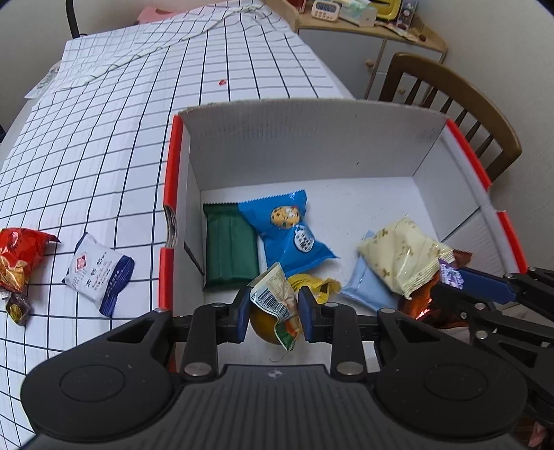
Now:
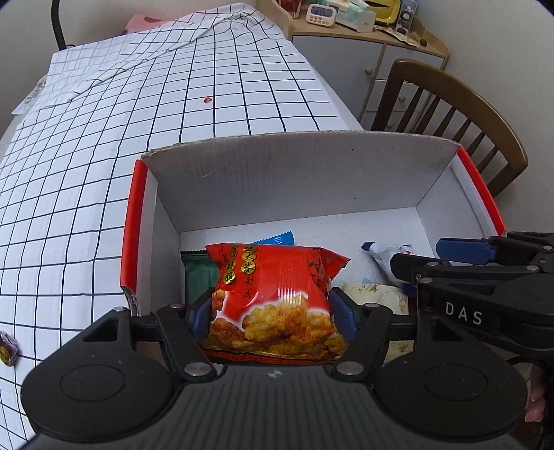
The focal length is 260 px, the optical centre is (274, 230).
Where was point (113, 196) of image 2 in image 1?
[135, 162]
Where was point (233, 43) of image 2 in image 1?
[243, 34]
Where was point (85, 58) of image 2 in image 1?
[99, 46]
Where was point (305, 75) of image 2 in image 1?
[311, 63]
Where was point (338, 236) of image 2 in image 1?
[343, 196]
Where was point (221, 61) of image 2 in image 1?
[233, 50]
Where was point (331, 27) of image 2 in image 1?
[335, 22]
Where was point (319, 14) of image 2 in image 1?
[323, 10]
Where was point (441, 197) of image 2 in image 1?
[434, 165]
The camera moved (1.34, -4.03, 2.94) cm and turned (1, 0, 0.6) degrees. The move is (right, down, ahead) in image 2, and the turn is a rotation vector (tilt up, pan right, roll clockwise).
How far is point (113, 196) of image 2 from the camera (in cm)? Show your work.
Match in image 1: (135, 162)
Lens distortion: too large to triangulate
Depth: about 26.9 cm
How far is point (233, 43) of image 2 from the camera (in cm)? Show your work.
Match in image 1: (243, 34)
Lens distortion: too large to triangulate
Depth: about 48.4 cm
